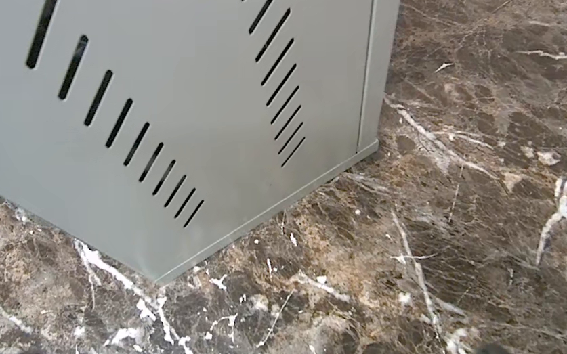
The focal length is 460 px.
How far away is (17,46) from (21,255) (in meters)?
0.316

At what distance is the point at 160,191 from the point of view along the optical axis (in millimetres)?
258

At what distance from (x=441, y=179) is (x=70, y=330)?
1.043 ft

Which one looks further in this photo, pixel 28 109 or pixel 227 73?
pixel 227 73

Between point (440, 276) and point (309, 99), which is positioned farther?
point (440, 276)

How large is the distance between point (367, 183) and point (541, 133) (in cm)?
15.0

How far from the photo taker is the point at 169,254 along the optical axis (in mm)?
333

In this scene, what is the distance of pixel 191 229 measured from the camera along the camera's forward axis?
1.041 ft

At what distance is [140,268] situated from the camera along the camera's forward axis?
0.324 metres

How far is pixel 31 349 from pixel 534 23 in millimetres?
511

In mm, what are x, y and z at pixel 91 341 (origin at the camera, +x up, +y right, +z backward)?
(-117, -150, -367)

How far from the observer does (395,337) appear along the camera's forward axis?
349mm

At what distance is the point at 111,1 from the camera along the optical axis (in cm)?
13.9

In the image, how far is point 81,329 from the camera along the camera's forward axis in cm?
37.0

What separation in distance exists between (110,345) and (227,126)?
217 mm

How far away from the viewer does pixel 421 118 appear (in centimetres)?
40.5

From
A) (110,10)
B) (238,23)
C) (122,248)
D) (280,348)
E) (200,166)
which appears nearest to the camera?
(110,10)

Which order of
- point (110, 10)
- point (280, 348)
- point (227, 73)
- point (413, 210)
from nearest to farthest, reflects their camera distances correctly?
point (110, 10)
point (227, 73)
point (280, 348)
point (413, 210)

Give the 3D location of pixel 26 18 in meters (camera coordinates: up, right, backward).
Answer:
(0.045, -0.078, -0.128)

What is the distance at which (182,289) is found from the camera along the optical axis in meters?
0.373

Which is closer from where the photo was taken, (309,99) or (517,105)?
(309,99)

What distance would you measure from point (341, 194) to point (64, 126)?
0.253 m

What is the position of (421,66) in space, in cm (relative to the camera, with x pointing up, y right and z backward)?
(9.8, 12.8, -42.3)
